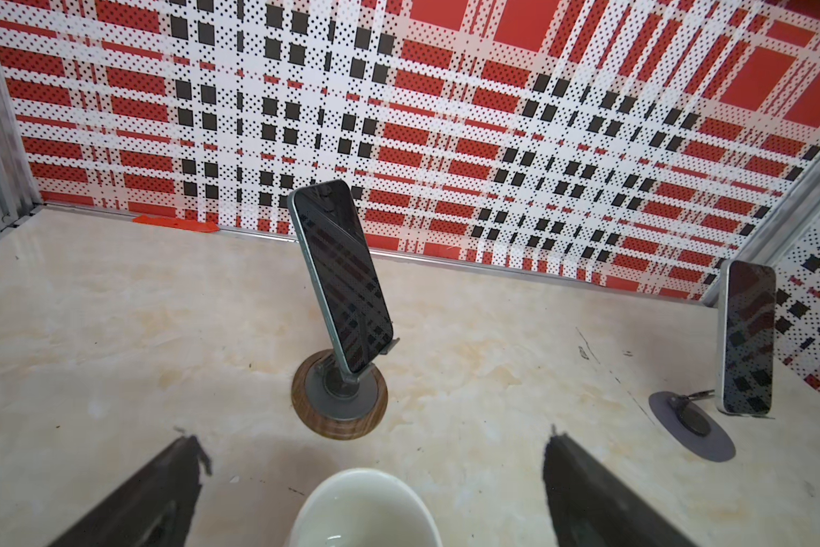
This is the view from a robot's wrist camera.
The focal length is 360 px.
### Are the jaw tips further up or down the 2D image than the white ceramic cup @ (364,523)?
up

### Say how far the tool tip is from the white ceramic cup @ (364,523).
roughly 166 millimetres

